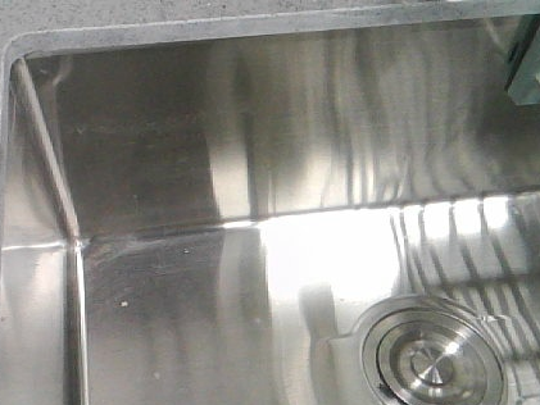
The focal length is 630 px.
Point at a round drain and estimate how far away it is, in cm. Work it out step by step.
Pixel: (431, 364)
Edges: (362, 360), (503, 368)
Apparent span = sqrt((503 - 362)**2 + (368 - 360)**2) = 141 px
Physical span ~ 11.3 cm
Depth = focal length * physical span / apparent span = 630 * 11.3 / 141 = 50.5 cm
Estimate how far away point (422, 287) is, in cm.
54.6
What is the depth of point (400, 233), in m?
0.57
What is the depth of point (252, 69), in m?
0.44
